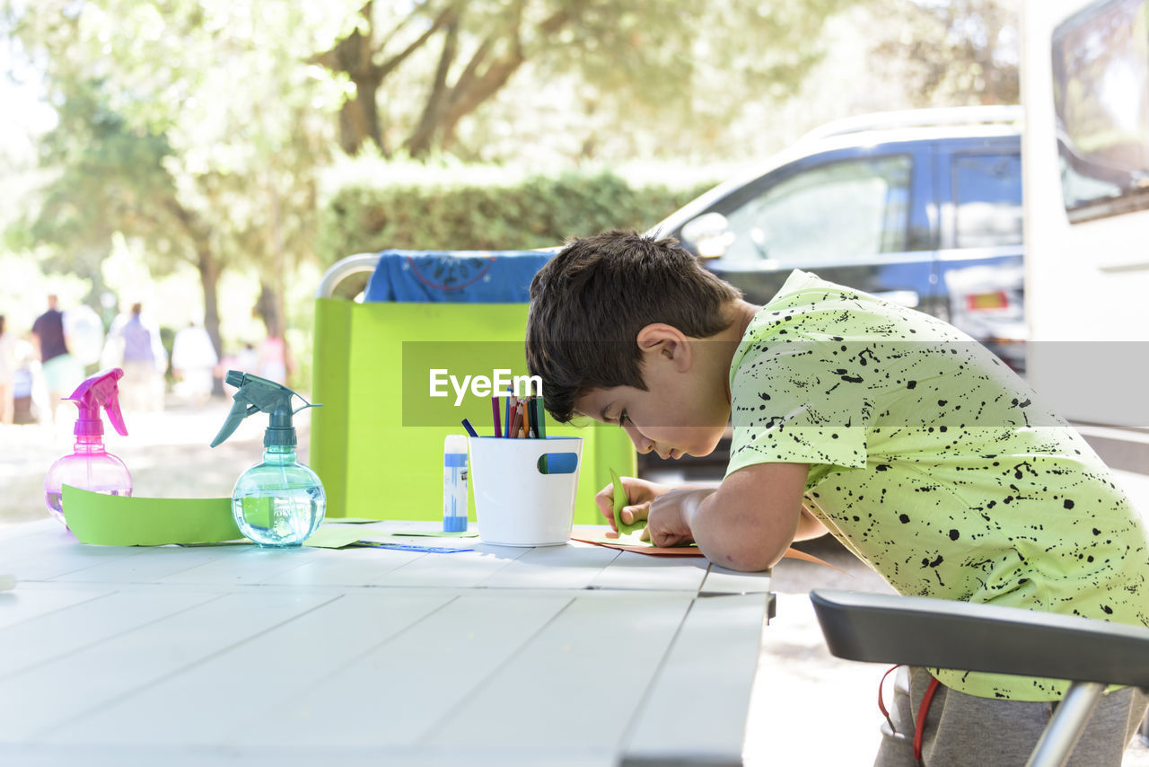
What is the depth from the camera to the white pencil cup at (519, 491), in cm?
144.1
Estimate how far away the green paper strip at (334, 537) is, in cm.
150.5
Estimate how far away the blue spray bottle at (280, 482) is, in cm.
141.2
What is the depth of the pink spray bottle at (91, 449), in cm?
150.5
